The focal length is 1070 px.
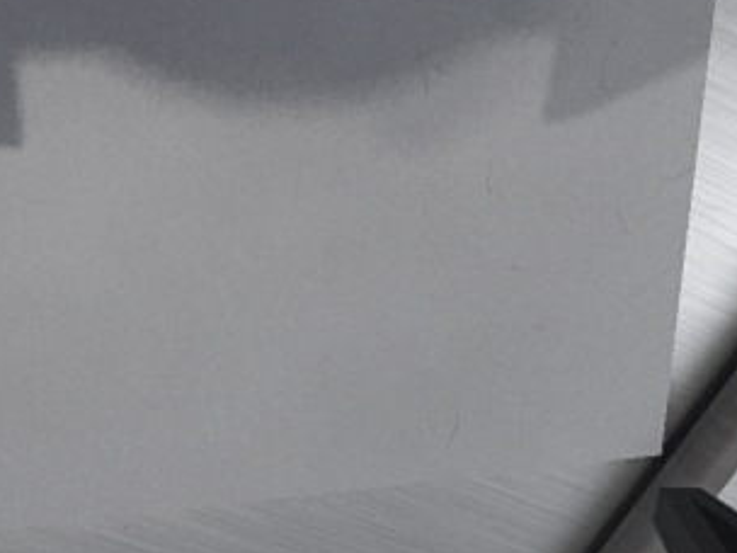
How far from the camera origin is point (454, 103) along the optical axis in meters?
0.139

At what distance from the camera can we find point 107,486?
0.520 feet

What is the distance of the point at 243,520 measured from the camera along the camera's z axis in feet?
0.556

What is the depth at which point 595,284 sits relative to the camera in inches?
6.20

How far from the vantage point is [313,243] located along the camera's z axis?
0.145 meters

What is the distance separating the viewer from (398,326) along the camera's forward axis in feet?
0.507

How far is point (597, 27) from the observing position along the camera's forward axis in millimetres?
138

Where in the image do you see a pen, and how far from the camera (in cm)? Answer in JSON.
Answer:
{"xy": [733, 423], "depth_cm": 16.9}

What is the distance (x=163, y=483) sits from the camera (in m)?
0.160

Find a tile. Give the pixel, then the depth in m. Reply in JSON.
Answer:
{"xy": [275, 81], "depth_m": 0.132}
